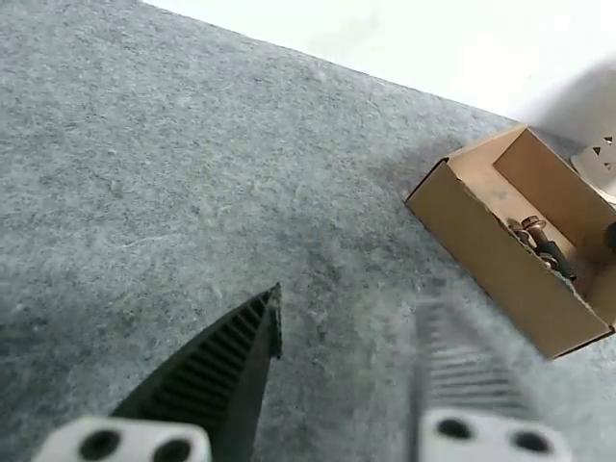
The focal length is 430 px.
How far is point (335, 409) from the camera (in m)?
0.21
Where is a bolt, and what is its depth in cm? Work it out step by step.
Location: (533, 223)
Endpoints: (530, 217), (543, 243)
Span in the image = sqrt((543 - 530)^2 + (243 - 217)^2) = 29 px
Physical span: about 2.4 cm
Depth = focal length * physical span / span in the image = 430 * 2.4 / 29 = 35.6 cm
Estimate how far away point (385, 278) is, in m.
0.28
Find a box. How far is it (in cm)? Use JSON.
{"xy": [503, 178], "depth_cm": 42.9}
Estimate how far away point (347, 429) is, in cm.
21.0
